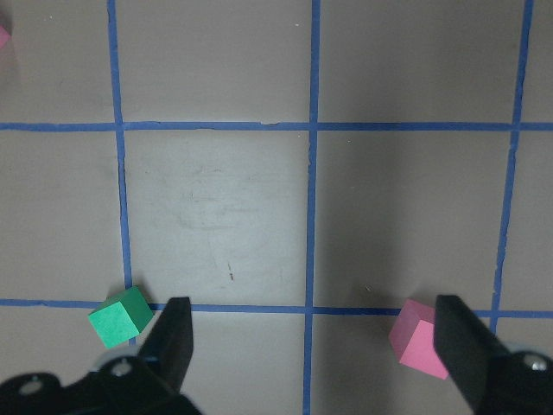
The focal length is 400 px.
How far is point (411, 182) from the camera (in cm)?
49.8
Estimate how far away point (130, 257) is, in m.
0.530
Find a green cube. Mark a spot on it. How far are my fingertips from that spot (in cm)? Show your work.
Where the fingertips would meet: at (312, 304), depth ~ 15.9 cm
Green cube: at (122, 317), depth ~ 49.4 cm
Forward = object depth - fingertip depth = 49.4 - 15.9 = 33.5 cm
Right of the fingertips ~ -20.9 cm
Down from the fingertips ~ 9.8 cm
Distance = sqrt(forward**2 + right**2 + down**2) = sqrt(33.5**2 + (-20.9)**2 + 9.8**2) = 40.7 cm
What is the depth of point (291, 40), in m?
0.474
